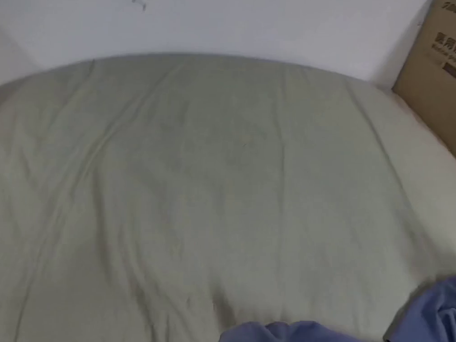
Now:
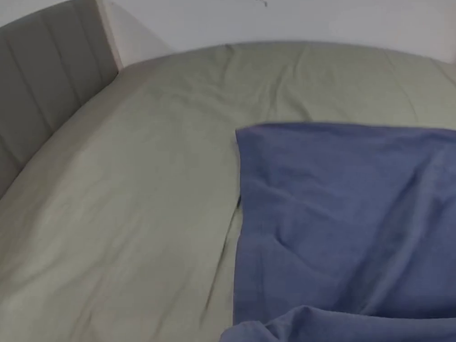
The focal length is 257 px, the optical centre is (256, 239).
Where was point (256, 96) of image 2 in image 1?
[63, 169]
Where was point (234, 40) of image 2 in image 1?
[104, 53]
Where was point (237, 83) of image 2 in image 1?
[57, 140]
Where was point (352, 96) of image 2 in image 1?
[191, 159]
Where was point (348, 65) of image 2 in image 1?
[219, 93]
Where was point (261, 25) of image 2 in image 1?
[137, 35]
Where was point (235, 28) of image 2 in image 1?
[106, 39]
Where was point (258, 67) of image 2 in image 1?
[99, 104]
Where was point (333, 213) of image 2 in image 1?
out of view
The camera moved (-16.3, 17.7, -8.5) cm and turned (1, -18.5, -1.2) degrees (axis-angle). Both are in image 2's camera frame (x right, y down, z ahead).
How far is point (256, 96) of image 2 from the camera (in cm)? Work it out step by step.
Same point in image 1: (63, 169)
Lens distortion: too large to triangulate
Estimated depth ≈ 44.4 cm
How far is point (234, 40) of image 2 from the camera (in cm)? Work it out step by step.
Same point in image 1: (104, 53)
Lens distortion: too large to triangulate
Estimated depth ≈ 76.2 cm
